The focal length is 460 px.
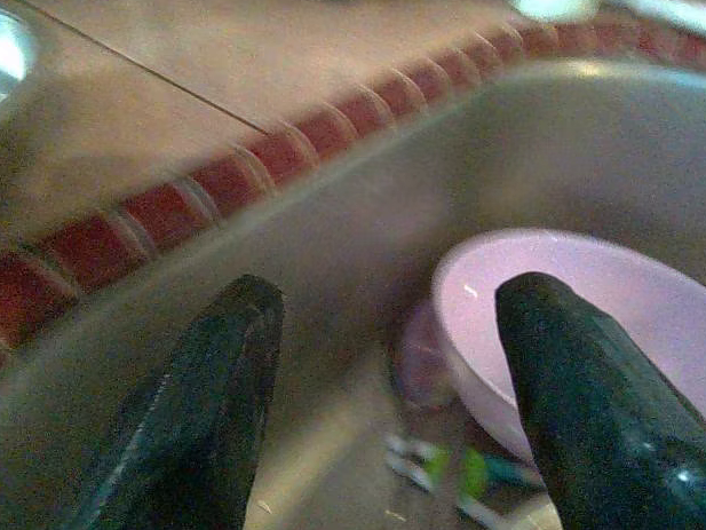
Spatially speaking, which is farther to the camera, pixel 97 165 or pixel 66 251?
pixel 97 165

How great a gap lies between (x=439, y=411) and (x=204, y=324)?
0.570 feet

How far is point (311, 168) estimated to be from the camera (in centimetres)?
14.8

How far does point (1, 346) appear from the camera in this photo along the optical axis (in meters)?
0.095

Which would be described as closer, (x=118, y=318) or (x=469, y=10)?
(x=118, y=318)

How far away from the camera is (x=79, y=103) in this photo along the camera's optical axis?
16.2 centimetres

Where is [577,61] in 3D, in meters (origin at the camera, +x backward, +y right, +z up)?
(-0.218, 0.108, 0.098)

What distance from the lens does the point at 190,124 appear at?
15.2 cm

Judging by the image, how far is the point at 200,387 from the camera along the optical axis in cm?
6.3

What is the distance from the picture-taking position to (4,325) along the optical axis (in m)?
0.096

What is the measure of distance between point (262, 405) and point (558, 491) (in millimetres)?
49

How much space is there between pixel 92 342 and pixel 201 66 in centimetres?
12.5

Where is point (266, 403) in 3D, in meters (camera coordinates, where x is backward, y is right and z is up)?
(-0.085, -0.016, -0.025)

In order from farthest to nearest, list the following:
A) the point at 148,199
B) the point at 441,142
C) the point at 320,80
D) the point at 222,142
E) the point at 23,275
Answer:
the point at 441,142 → the point at 320,80 → the point at 222,142 → the point at 148,199 → the point at 23,275

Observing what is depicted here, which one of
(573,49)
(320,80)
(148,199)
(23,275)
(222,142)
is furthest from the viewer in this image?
(573,49)

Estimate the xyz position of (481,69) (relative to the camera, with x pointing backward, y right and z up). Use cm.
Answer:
(-20.0, 5.6, 8.6)

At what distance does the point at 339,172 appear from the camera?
0.157 m

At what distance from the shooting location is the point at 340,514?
0.633 feet

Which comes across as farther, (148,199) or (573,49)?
(573,49)

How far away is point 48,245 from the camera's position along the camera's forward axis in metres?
0.108

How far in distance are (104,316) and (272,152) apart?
0.067 m

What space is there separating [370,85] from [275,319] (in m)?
0.117

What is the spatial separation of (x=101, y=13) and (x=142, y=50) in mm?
64
